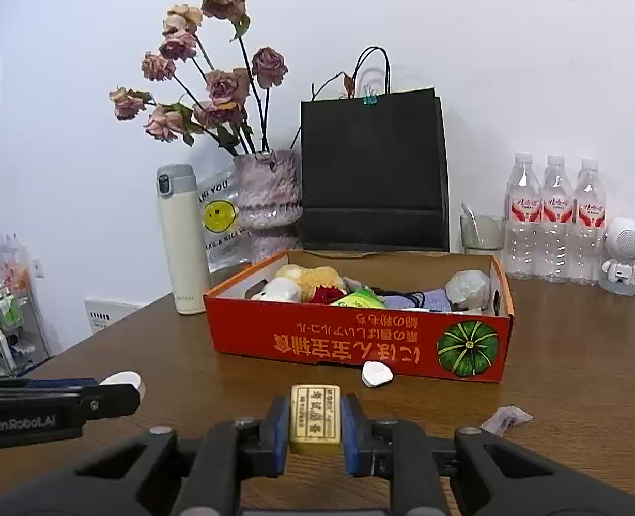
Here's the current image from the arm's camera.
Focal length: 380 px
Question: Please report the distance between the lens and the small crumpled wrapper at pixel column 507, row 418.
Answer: 26.3 centimeters

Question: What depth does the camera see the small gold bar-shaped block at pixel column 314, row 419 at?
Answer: 11.3 centimeters

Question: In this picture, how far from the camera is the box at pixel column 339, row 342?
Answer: 37.1 centimeters

